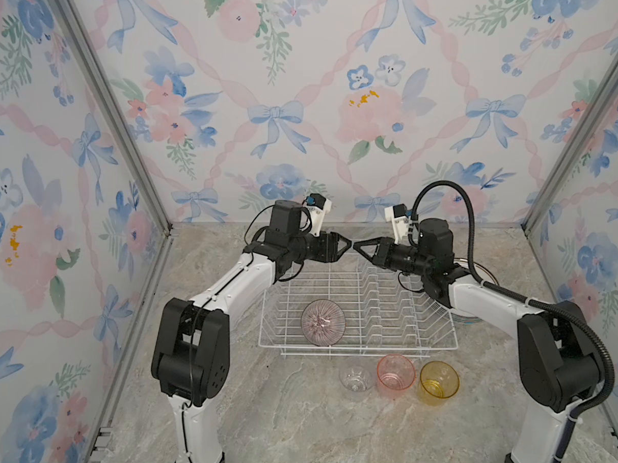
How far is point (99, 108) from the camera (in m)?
0.917
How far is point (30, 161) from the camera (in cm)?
69.2
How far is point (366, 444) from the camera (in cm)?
82.0
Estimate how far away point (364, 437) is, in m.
0.830
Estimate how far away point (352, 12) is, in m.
0.810
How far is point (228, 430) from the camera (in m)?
0.836
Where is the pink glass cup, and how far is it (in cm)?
(395, 377), 90.6 cm
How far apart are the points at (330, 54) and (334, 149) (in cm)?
24.6
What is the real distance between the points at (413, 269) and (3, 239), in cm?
73.8
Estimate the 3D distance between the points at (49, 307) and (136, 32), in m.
0.606
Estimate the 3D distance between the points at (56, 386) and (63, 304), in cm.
16.3
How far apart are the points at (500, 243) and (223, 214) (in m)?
0.881
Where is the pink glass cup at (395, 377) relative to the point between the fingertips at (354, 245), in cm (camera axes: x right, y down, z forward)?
9.7, 31.3, 1.4
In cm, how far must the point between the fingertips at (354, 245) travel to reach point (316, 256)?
10.6
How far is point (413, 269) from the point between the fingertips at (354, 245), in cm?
15.6
